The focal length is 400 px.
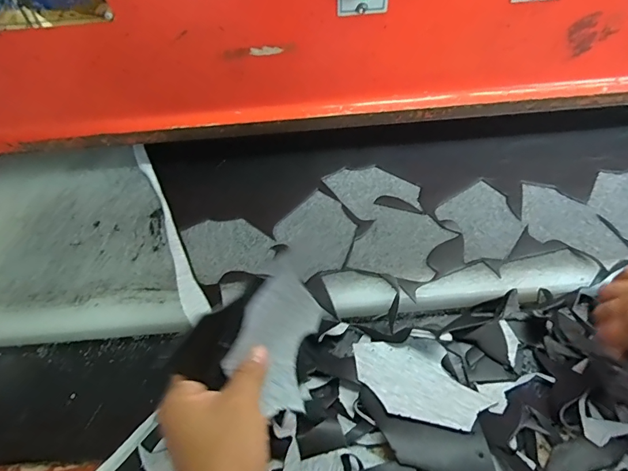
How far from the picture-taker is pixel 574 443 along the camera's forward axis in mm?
374

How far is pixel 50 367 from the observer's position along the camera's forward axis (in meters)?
0.46

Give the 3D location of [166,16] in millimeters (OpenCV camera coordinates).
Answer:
(-176, -262, 480)

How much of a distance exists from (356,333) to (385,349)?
0.140 ft

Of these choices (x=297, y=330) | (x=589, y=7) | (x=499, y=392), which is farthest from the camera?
(x=589, y=7)

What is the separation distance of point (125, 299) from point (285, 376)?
0.24 metres

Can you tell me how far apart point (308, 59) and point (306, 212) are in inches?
8.04

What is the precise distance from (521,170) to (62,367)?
646 mm

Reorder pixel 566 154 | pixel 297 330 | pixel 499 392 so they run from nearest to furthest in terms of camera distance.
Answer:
pixel 297 330 < pixel 499 392 < pixel 566 154

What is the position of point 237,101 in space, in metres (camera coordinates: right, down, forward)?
(-0.108, -0.189, 0.564)

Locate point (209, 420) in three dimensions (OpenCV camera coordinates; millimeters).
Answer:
(-68, 121, 263)

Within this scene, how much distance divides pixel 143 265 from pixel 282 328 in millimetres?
254

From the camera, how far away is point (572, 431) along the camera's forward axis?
38.1 centimetres

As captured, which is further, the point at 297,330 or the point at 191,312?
the point at 191,312

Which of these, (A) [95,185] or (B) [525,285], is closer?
(B) [525,285]

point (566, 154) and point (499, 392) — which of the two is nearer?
point (499, 392)

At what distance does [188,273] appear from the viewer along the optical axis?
0.49 meters

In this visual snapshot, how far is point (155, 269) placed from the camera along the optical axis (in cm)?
49.8

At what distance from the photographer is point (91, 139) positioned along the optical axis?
571 mm

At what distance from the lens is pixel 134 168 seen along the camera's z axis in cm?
61.3

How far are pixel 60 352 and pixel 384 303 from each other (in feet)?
1.26

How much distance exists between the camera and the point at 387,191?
0.57 meters

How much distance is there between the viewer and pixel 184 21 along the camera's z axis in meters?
0.49
